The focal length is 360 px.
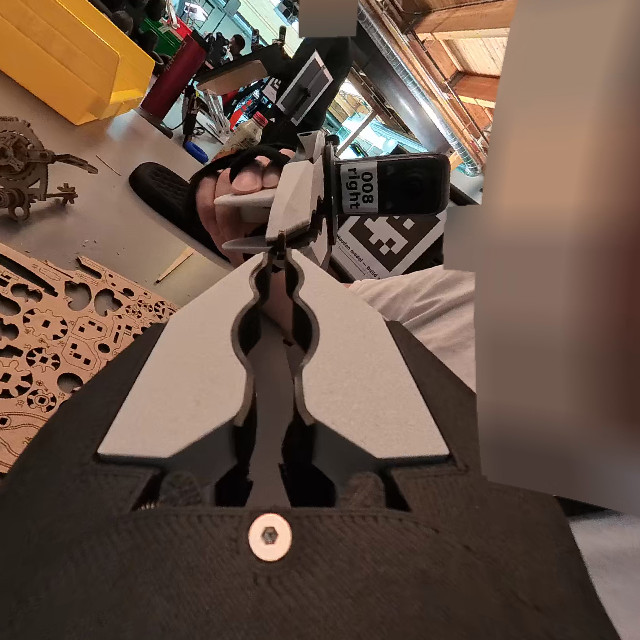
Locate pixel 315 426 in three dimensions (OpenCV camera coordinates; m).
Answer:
(-0.001, 0.020, 0.072)

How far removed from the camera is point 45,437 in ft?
0.213

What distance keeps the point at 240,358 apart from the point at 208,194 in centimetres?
19.3

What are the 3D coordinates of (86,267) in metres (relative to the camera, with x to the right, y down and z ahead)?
(-0.173, -0.039, 0.247)

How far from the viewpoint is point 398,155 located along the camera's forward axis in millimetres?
263

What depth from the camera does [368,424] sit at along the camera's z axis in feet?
0.240

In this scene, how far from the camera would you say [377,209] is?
0.924 ft

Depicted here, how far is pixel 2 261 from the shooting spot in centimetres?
19.7

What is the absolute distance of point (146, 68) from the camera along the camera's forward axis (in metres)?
0.517

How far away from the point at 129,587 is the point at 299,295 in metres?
0.075

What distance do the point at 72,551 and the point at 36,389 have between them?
0.510 ft

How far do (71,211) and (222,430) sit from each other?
306 millimetres

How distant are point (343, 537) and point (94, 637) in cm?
3.2

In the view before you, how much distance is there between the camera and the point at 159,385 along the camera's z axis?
0.250ft

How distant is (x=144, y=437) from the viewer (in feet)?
0.219

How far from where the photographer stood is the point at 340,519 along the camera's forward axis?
0.056 metres

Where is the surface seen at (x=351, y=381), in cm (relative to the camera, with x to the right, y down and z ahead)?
(0.6, 1.3, 8.1)

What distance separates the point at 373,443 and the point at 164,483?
37 mm
